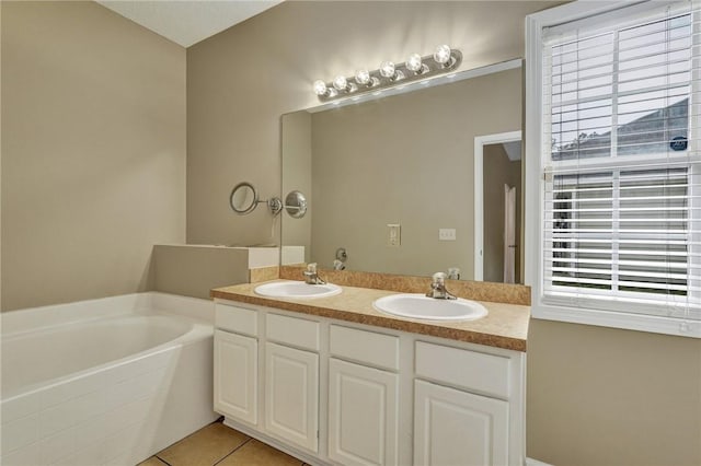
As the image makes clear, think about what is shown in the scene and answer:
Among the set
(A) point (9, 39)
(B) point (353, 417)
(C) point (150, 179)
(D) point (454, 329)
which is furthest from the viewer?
(C) point (150, 179)

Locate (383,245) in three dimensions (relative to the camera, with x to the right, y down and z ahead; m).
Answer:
(0.20, 0.07, 2.01)

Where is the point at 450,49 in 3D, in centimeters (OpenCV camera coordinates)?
(52, -96, 179)

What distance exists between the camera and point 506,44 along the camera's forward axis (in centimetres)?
167

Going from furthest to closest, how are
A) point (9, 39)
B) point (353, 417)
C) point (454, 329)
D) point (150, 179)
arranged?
point (150, 179), point (9, 39), point (353, 417), point (454, 329)

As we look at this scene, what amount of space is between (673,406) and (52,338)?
10.6 feet

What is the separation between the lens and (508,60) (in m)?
1.65

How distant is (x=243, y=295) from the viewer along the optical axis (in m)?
1.81

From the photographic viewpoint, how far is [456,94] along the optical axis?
5.91 feet

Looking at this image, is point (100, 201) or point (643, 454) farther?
point (100, 201)

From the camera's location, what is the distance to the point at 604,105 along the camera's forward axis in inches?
58.8

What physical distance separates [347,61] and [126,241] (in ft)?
6.90

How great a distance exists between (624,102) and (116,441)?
9.06 feet

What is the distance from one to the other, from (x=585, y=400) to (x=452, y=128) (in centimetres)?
141

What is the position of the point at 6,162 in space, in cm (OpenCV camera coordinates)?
(-205, -42, 204)

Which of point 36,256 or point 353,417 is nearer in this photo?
point 353,417

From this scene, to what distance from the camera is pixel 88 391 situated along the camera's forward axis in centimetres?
154

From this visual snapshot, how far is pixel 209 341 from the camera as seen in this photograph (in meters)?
2.09

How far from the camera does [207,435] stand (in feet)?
6.38

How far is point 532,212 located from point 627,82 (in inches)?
25.3

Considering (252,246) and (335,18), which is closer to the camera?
(335,18)

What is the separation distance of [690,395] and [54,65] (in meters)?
3.78

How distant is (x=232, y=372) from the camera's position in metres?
1.88
